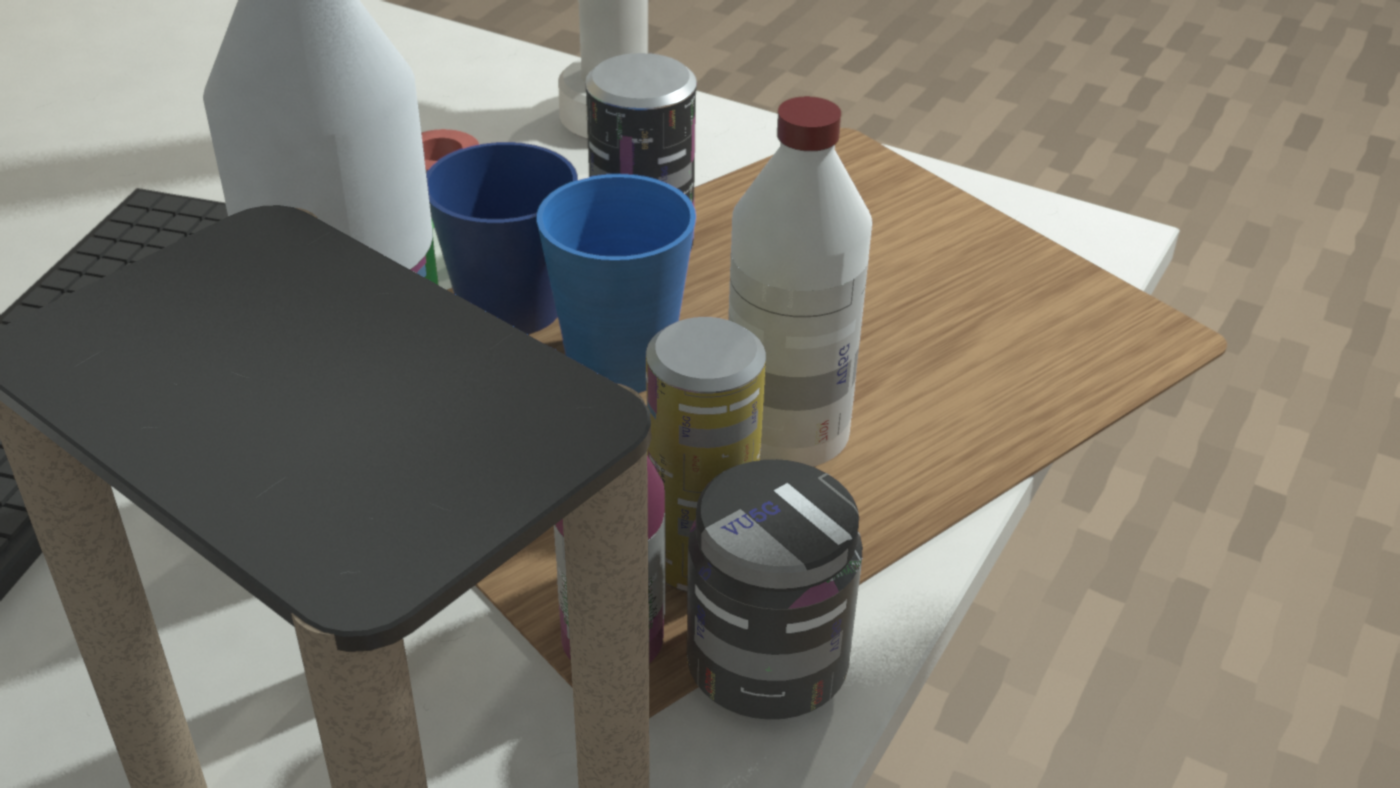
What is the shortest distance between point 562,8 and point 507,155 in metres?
2.16

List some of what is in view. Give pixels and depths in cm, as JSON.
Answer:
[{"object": "jar", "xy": [772, 588], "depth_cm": 60.5}, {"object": "bottle", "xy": [803, 283], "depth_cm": 71.5}]

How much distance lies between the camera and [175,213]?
37.52 inches

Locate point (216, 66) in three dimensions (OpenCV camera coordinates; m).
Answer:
(-0.199, -0.135, 0.607)

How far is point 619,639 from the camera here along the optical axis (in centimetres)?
50.0

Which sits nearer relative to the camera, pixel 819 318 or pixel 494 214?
pixel 819 318

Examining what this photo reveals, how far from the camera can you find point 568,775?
0.64 m

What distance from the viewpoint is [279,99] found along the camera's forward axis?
0.59 meters

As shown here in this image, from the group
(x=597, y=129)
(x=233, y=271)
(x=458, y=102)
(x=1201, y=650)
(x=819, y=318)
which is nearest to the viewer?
(x=233, y=271)

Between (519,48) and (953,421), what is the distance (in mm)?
540

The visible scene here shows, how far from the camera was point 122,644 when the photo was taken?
53.7 cm

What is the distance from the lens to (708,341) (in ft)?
2.15

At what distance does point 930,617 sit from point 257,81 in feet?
1.28

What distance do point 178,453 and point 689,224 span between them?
0.40 m

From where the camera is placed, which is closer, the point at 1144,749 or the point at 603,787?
the point at 603,787

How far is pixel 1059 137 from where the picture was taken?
2571 mm

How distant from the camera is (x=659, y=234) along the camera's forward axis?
837mm

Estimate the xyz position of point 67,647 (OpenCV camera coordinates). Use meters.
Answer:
(-0.296, 0.119, 0.691)
